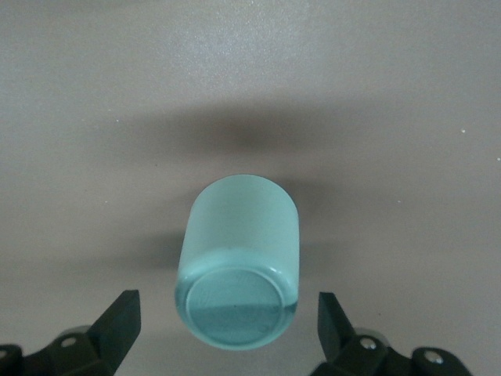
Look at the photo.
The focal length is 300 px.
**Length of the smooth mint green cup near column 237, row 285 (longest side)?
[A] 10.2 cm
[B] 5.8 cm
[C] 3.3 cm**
A

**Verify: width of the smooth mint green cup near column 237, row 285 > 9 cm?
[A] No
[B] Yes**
A

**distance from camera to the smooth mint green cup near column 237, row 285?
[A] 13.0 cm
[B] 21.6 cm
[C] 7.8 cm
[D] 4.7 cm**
A

